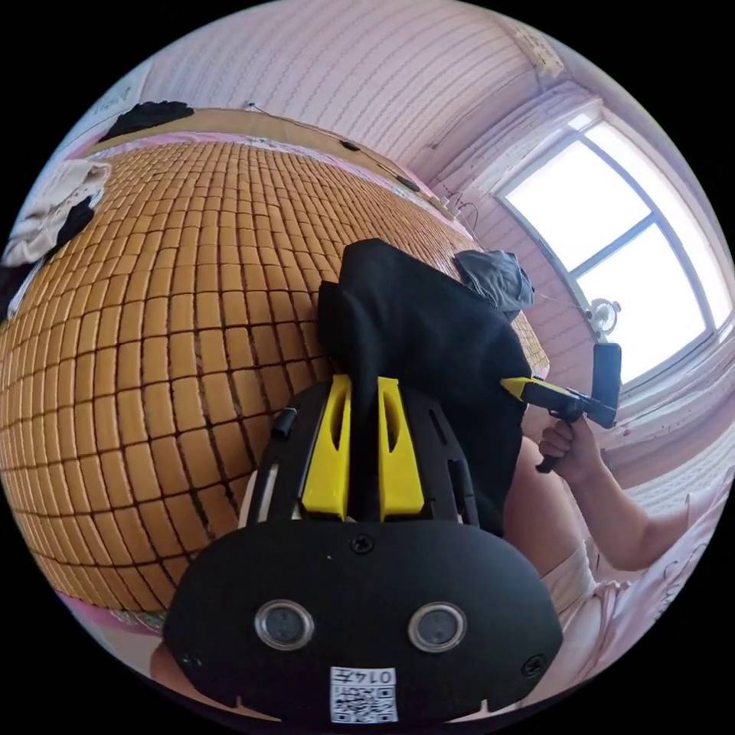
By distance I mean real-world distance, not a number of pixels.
distance from the spot at pixel column 324, row 485 to the spot at pixel column 423, row 191: 1707 mm.
the spot at pixel column 423, row 191 distance to camera: 1129 mm.
closer: the spot at pixel column 427, row 475 or the spot at pixel column 534, row 319: The spot at pixel column 427, row 475.
camera-nearest of the spot at pixel column 501, row 295 and the spot at pixel column 294, row 479: The spot at pixel column 294, row 479.
farther item, the spot at pixel column 324, row 485 vs the spot at pixel column 465, row 195: The spot at pixel column 465, row 195.
